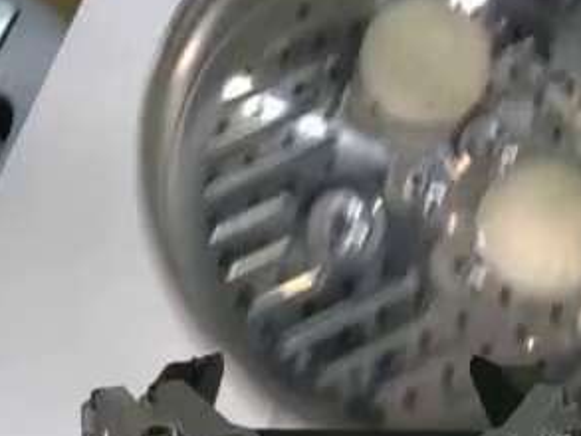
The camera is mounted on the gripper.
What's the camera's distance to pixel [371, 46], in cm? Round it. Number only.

37

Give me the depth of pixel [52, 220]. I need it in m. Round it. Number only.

0.51

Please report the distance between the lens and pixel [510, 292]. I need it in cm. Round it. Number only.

37

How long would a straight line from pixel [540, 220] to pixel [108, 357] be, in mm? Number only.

327

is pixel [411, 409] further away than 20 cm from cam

yes

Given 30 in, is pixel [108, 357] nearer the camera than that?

yes

